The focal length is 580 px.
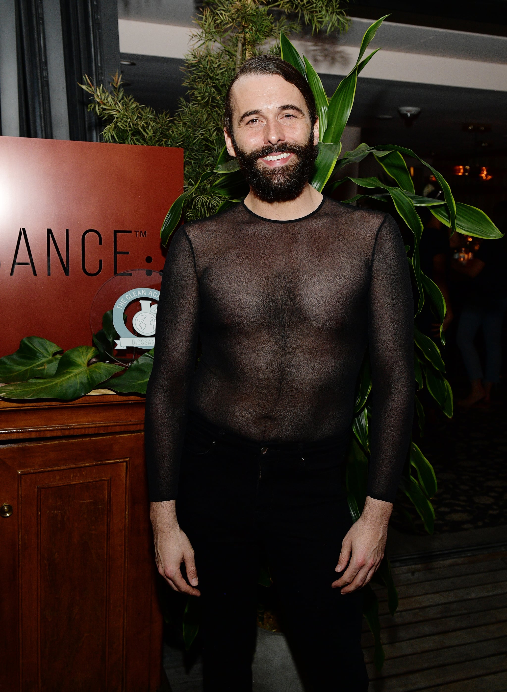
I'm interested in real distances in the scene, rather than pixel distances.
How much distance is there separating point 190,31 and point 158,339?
4.80ft

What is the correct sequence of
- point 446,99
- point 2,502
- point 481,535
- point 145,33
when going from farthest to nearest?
point 446,99 > point 145,33 > point 481,535 > point 2,502

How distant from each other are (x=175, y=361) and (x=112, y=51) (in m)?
1.39

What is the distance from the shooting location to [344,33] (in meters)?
3.21

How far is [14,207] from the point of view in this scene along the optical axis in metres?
1.64

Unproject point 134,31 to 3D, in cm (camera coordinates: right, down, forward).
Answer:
(-67, -175, 326)

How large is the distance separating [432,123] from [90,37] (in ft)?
18.8

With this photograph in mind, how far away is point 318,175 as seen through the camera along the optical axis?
1.37 metres

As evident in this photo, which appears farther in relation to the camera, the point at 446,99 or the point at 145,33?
the point at 446,99

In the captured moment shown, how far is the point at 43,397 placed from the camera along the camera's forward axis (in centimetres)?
138

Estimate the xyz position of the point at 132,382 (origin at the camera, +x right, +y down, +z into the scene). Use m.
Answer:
(-0.30, 0.09, 1.47)

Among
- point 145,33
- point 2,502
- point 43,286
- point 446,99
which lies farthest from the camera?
point 446,99

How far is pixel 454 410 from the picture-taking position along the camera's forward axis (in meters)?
4.96

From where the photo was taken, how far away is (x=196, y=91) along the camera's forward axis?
1.85 m

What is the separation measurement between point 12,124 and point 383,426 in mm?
1577

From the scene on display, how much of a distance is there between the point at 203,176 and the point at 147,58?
257 cm

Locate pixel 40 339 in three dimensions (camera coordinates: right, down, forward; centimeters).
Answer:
(-58, -2, 158)

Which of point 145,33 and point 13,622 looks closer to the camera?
point 13,622

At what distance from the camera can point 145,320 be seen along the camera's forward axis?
1591 millimetres

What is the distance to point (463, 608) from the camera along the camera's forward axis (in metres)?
2.24

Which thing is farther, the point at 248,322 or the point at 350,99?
the point at 350,99

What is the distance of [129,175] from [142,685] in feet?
4.75

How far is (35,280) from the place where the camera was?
66.2 inches
